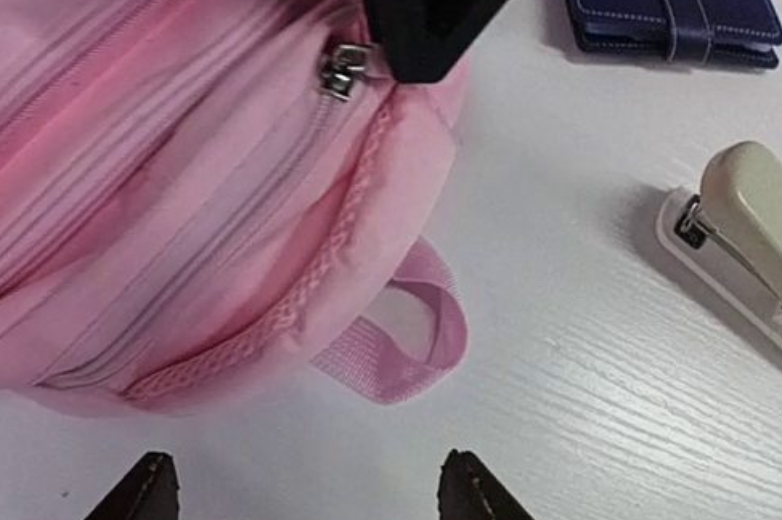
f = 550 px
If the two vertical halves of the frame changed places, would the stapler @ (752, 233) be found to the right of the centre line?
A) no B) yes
A
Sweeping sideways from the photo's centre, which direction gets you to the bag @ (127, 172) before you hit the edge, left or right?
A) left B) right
A
